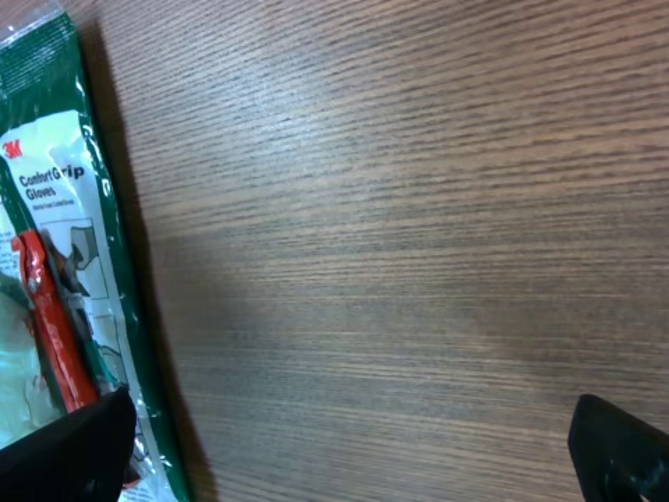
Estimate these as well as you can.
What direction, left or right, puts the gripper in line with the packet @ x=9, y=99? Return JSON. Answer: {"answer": "left"}
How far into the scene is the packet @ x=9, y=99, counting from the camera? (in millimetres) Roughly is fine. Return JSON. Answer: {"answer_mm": 219}
